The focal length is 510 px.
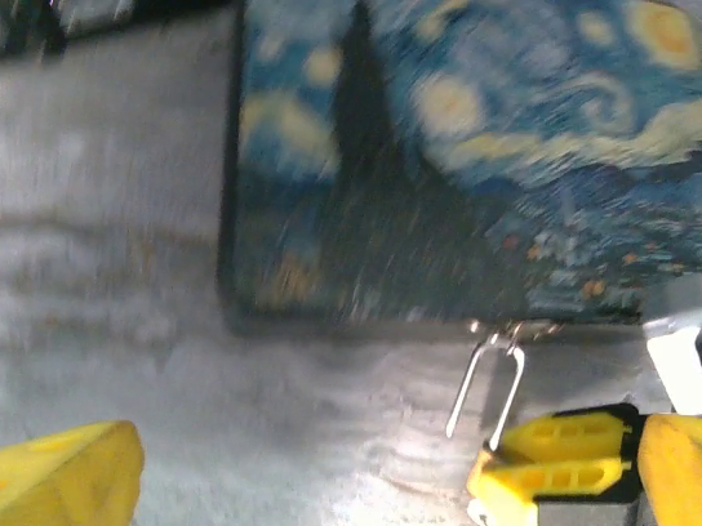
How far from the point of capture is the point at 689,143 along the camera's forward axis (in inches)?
9.28

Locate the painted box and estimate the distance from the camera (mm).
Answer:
[478, 139], 206 mm

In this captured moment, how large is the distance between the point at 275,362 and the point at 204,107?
5.54 inches

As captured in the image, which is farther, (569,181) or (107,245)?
(107,245)

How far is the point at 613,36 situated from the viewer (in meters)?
0.24

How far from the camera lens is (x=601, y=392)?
0.28m

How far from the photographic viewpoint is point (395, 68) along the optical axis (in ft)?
0.68

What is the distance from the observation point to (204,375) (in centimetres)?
23.8

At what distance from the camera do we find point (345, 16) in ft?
0.68

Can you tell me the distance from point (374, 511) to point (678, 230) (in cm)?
19.1

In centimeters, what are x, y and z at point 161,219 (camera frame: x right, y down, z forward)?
(-9.2, -2.1, 25.3)

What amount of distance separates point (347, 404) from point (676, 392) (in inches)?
5.61

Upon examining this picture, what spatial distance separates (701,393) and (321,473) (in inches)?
6.33

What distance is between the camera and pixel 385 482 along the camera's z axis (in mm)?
244

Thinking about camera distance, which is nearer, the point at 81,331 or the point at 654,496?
the point at 654,496

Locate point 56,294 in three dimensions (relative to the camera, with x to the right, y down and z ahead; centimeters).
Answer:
(-13.2, 1.4, 23.3)

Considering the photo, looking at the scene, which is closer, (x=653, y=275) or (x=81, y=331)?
(x=653, y=275)

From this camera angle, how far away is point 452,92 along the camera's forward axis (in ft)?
0.69
